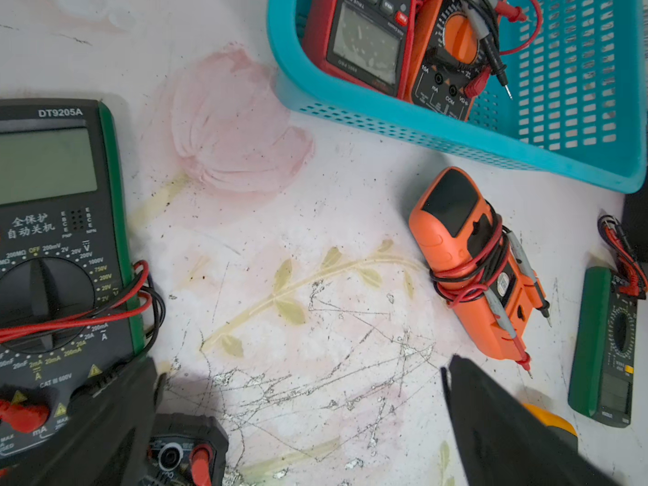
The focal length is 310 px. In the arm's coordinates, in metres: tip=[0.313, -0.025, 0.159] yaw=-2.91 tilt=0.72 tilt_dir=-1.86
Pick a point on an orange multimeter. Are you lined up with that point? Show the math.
Orange multimeter: pixel (474, 254)
Going straight down, the gripper lands at: (224, 306)
Gap right in the image ≈ 0.198 m
Gap up in the image ≈ 0.034 m
Image right, in the arm's axes = (cos(yaw), sin(yaw)) = (cos(-2.91), sin(-2.91)) = (-0.973, -0.230)
Image up, in the arm's axes = (-sin(yaw), cos(yaw)) = (0.230, -0.973)
Move = gap right * image right + gap up * image up = 0.198 * (-0.973, -0.230) + 0.034 * (0.230, -0.973) = (-0.185, -0.079) m
Target = tip + move = (0.313, -0.025) + (-0.185, -0.079) = (0.128, -0.104) m
Length of the move = sqrt((-0.185)^2 + (-0.079)^2) = 0.201 m
Lined up (within 0.02 m)? 0.201 >= 0.02, so no
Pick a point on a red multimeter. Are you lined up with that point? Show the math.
Red multimeter: pixel (361, 15)
Going straight down, the gripper lands at: (224, 306)
Gap right in the image ≈ 0.080 m
Gap up in the image ≈ 0.194 m
Image right, in the arm's axes = (cos(yaw), sin(yaw)) = (cos(-2.91), sin(-2.91)) = (-0.973, -0.230)
Image up, in the arm's axes = (-sin(yaw), cos(yaw)) = (0.230, -0.973)
Move = gap right * image right + gap up * image up = 0.080 * (-0.973, -0.230) + 0.194 * (0.230, -0.973) = (-0.033, -0.207) m
Target = tip + move = (0.313, -0.025) + (-0.033, -0.207) = (0.280, -0.232) m
Length of the move = sqrt((-0.033)^2 + (-0.207)^2) = 0.210 m
Lined up (within 0.02 m)? 0.210 >= 0.02, so no
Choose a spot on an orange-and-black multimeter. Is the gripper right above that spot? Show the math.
Orange-and-black multimeter: pixel (447, 52)
Going straight down, the gripper lands at: (224, 306)
Gap right in the image ≈ 0.167 m
Gap up in the image ≈ 0.192 m
Image right, in the arm's axes = (cos(yaw), sin(yaw)) = (cos(-2.91), sin(-2.91)) = (-0.973, -0.230)
Image up, in the arm's axes = (-sin(yaw), cos(yaw)) = (0.230, -0.973)
Move = gap right * image right + gap up * image up = 0.167 * (-0.973, -0.230) + 0.192 * (0.230, -0.973) = (-0.118, -0.225) m
Target = tip + move = (0.313, -0.025) + (-0.118, -0.225) = (0.195, -0.250) m
Length of the move = sqrt((-0.118)^2 + (-0.225)^2) = 0.254 m
Lined up (within 0.02 m)? 0.254 >= 0.02, so no
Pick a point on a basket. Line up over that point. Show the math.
Basket: pixel (569, 128)
Going straight down, the gripper lands at: (224, 306)
Gap right in the image ≈ 0.325 m
Gap up in the image ≈ 0.151 m
Image right, in the arm's axes = (cos(yaw), sin(yaw)) = (cos(-2.91), sin(-2.91)) = (-0.973, -0.230)
Image up, in the arm's axes = (-sin(yaw), cos(yaw)) = (0.230, -0.973)
Move = gap right * image right + gap up * image up = 0.325 * (-0.973, -0.230) + 0.151 * (0.230, -0.973) = (-0.281, -0.222) m
Target = tip + move = (0.313, -0.025) + (-0.281, -0.222) = (0.032, -0.247) m
Length of the move = sqrt((-0.281)^2 + (-0.222)^2) = 0.358 m
Lined up before moving (within 0.02 m)? 0.358 >= 0.02, so no
